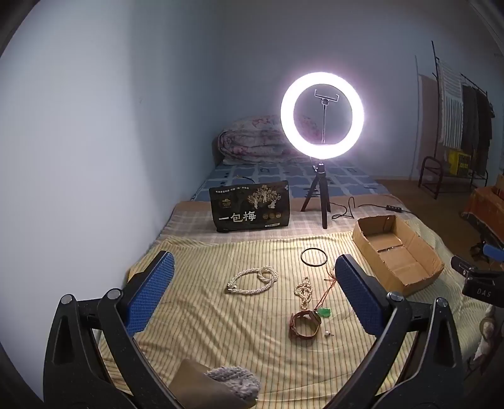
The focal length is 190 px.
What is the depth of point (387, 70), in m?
1.32
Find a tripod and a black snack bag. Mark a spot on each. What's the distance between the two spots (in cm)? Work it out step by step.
Tripod: pixel (321, 181), depth ≈ 58.7 cm
Black snack bag: pixel (260, 205), depth ≈ 58.4 cm
Difference across the image ≈ 20.8 cm
Depth difference = 58.7 − 58.4 = 0.3 cm
Straight-line distance = √(difference across the image² + depth difference²) = √(20.8² + 0.3²) = 20.8 cm
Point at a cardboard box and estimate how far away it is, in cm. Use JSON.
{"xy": [405, 264], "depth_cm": 37.3}
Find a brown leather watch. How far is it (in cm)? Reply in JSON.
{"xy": [312, 317], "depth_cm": 30.5}
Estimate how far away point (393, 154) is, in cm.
172.2
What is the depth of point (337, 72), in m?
1.42
